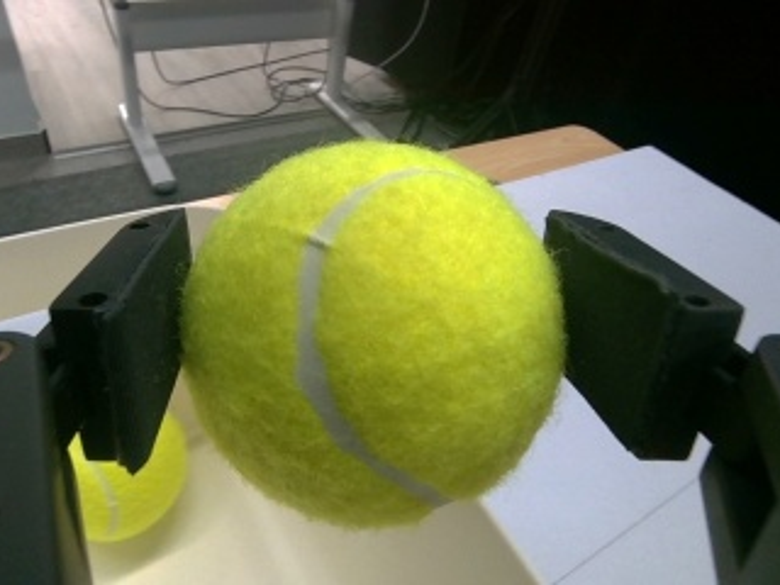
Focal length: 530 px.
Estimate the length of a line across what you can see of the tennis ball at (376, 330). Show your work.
Actual size ≈ 6.5 cm
Opposite edges: (238, 469), (507, 200)
Apparent size = √((507 - 238)² + (469 - 200)²) = 380 px
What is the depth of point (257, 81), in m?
2.194
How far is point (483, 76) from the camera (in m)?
1.750
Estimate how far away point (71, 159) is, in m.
1.632
